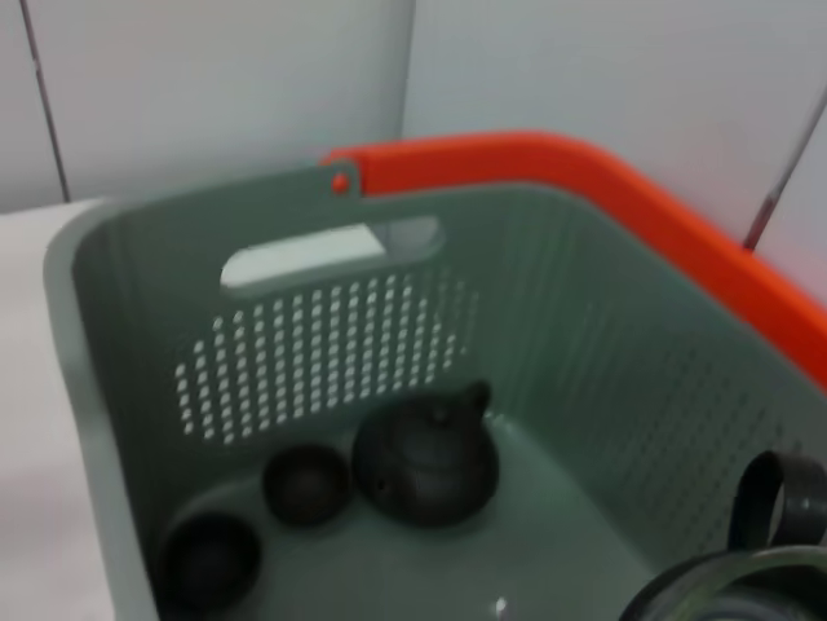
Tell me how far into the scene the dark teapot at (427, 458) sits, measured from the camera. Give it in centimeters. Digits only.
40.0
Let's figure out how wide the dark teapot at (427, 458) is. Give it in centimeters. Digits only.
7.7
